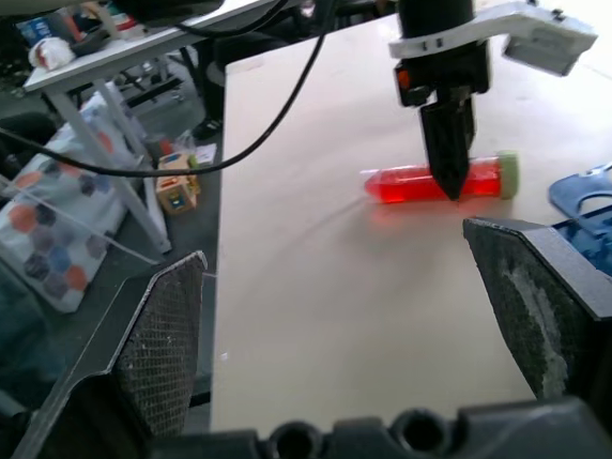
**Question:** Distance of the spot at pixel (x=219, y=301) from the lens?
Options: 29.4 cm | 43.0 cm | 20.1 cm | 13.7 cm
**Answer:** 29.4 cm

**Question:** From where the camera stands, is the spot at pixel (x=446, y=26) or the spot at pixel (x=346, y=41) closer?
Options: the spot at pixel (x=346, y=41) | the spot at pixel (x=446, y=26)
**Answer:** the spot at pixel (x=446, y=26)

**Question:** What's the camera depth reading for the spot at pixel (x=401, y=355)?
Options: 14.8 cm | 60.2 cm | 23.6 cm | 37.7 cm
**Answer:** 23.6 cm

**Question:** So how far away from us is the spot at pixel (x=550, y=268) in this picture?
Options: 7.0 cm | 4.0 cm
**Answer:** 7.0 cm

